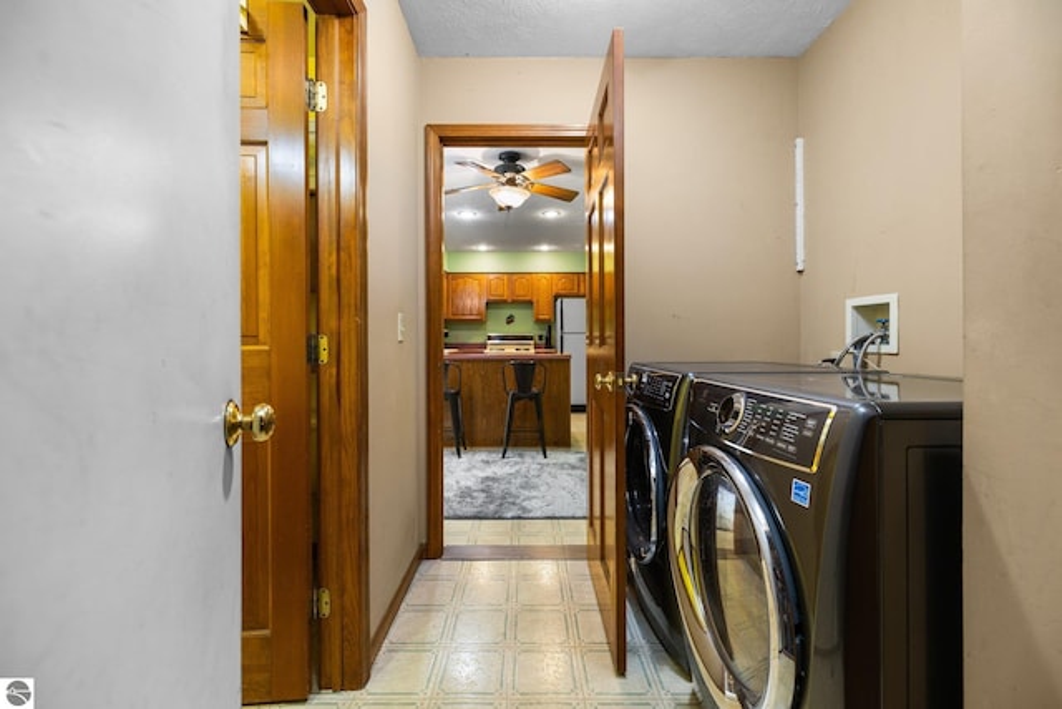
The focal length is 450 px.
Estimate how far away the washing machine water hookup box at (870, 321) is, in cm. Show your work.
Edges: (872, 295), (872, 353)
Real size ≈ 22.4 cm
Size in pixels = 353 - 295 = 58 px
Depth = focal length · real size / size in pixels = 450 · 22.4 / 58 = 173.8 cm
